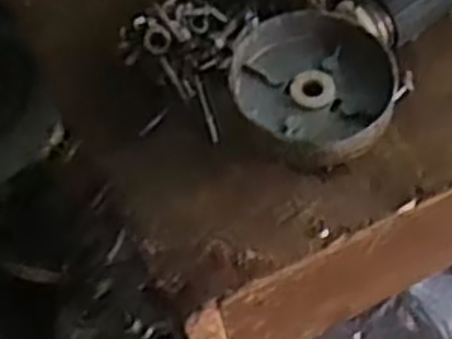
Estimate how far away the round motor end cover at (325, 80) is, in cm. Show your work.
Edges: (228, 88), (403, 88)
Real span ~ 8.1 cm
Apparent span = 403 - 228 = 175 px
Focal length ~ 870 px
Depth = focal length * real span / apparent span = 870 * 8.1 / 175 = 40.3 cm
